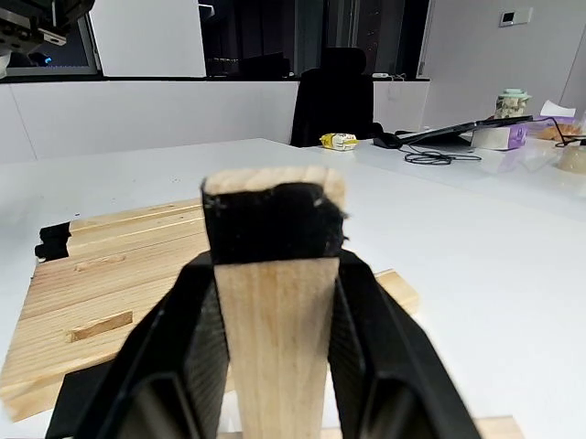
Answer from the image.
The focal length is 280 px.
Query: the camera and the spot at pixel x=306, y=176 less than 3 centimeters apart? Return a boolean.
Result: False
Query: the camera and the spot at pixel x=537, y=246 less than 50 centimeters apart? Return a boolean.
Result: True
Query: the camera and the spot at pixel x=515, y=107 less than 50 centimeters apart? Return a boolean.
Result: False
Query: the camera and the spot at pixel x=242, y=387 less than 18 centimeters apart? Return a boolean.
Result: True
Query: the camera and the spot at pixel x=134, y=190 less than 30 centimeters apart? Return a boolean.
Result: False
Query: the camera and the spot at pixel x=379, y=257 less than 65 centimeters apart? Return a boolean.
Result: True
Query: How far apart, point to point, are the spot at pixel x=134, y=190 and the spot at pixel x=515, y=107 in centimetres?
Result: 111.6 centimeters
Query: Find the depth of the spot at pixel x=300, y=324. In centimetres, please.
Result: 7.2 centimeters
